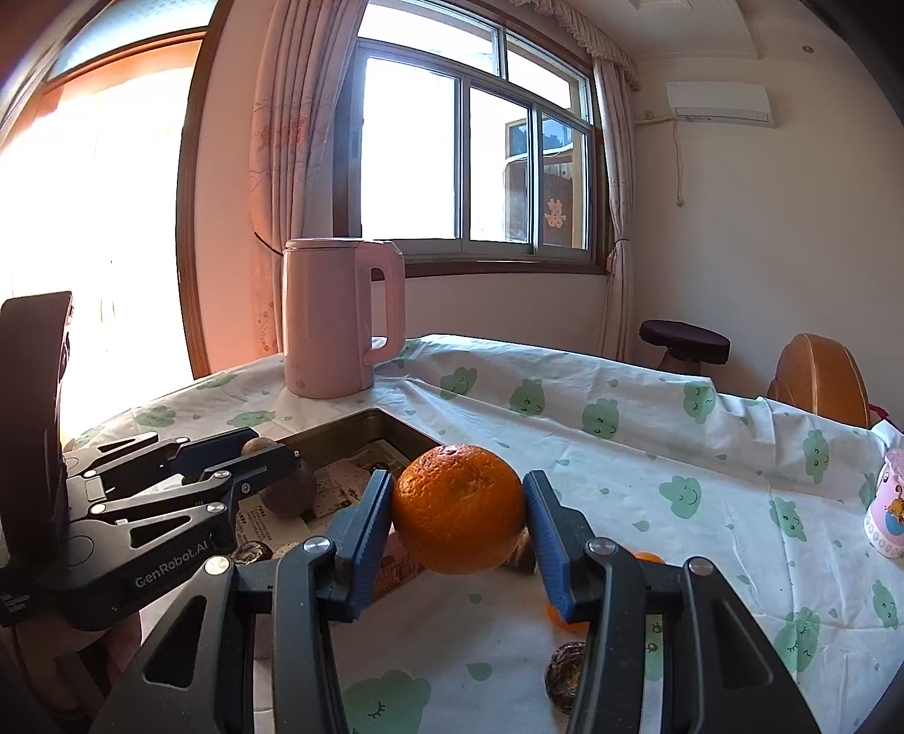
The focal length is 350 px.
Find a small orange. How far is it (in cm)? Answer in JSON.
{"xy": [459, 508], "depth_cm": 9.7}
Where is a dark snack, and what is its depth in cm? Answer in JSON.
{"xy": [563, 671], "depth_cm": 11.8}
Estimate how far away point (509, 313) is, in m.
1.676
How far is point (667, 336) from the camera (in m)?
1.663
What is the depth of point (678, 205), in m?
1.786
